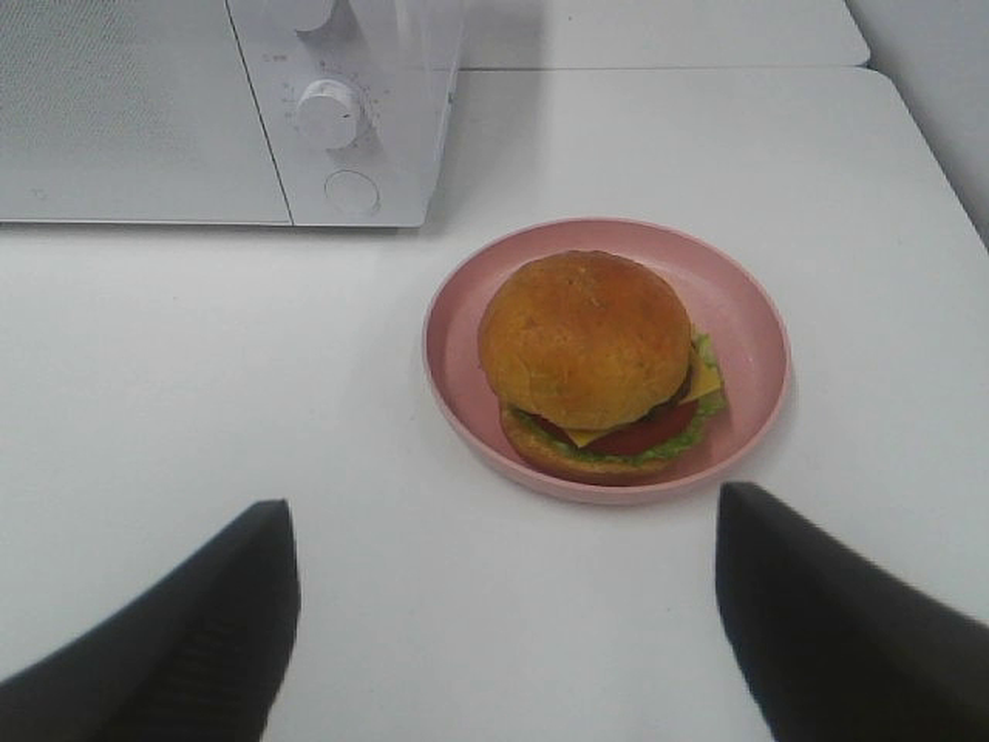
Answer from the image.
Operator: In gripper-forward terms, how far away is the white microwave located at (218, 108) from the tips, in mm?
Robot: Roughly 395 mm.
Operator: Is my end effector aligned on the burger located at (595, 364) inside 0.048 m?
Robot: No
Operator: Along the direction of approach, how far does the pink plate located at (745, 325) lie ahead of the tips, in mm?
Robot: 331 mm in the pointing direction.
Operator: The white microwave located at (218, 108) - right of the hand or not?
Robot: No
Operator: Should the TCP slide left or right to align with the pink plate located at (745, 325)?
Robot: Right!
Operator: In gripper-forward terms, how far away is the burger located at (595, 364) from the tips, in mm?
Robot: 222 mm forward.
